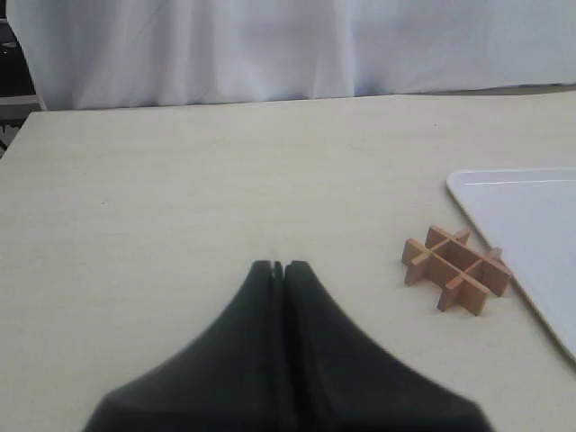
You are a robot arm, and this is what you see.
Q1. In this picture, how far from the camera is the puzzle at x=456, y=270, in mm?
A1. Around 338 millimeters

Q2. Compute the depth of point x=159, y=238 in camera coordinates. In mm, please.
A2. Around 415 millimeters

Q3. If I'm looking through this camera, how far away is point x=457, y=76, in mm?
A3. Around 673 millimeters

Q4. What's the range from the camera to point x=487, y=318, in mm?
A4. Around 331 millimeters

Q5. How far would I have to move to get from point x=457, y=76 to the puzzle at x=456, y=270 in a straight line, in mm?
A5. Around 431 millimeters

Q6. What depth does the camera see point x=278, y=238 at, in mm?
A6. Around 411 millimeters

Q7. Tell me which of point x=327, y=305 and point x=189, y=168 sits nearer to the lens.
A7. Point x=327, y=305

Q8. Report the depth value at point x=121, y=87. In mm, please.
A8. Around 647 millimeters

